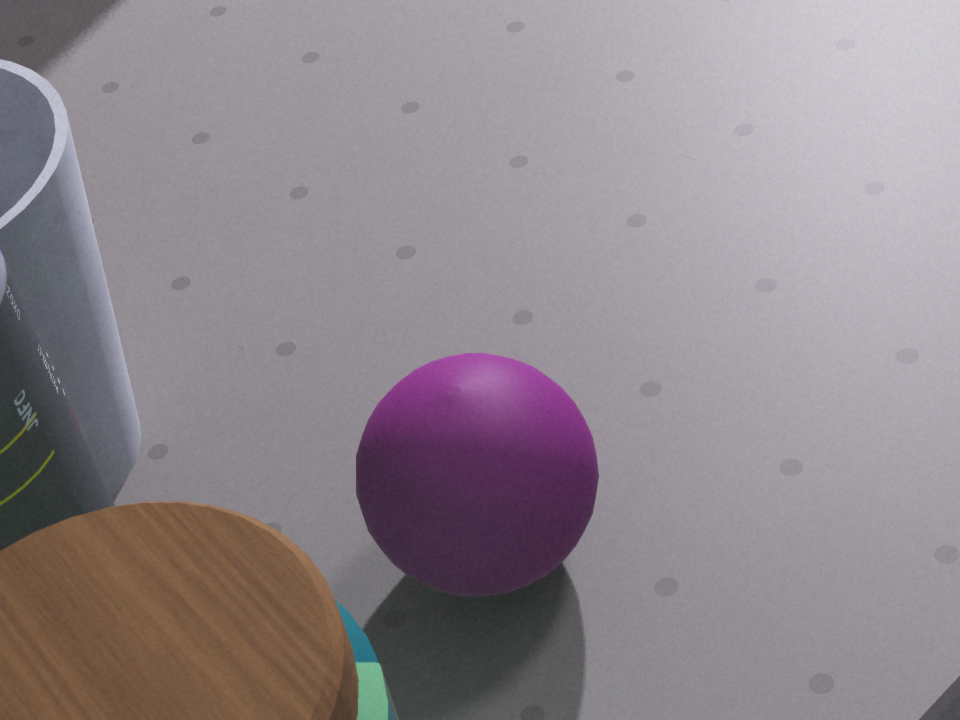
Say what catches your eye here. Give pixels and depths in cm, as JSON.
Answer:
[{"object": "ball", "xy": [476, 475], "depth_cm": 48.9}]

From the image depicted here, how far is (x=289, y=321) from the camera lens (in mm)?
609

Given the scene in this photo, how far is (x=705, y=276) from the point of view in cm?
59.2

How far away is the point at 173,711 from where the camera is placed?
1.133 ft

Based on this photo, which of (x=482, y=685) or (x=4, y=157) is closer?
(x=482, y=685)

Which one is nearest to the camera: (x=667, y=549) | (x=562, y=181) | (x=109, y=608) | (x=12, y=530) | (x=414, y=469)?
(x=109, y=608)

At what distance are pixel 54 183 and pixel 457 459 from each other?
0.113 metres

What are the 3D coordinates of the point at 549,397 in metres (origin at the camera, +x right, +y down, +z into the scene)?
(0.016, 0.009, 0.503)

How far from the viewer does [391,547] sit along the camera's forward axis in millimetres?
504

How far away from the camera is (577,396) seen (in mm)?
569

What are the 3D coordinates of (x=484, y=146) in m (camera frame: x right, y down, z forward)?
(0.001, -0.062, 0.647)

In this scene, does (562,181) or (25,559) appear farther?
(562,181)

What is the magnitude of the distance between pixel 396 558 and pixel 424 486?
0.024 m

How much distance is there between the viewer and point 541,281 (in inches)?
23.70

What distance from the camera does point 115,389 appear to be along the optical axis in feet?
1.838

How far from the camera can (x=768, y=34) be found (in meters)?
0.661

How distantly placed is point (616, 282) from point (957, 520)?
0.123 metres

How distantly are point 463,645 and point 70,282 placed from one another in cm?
12.6
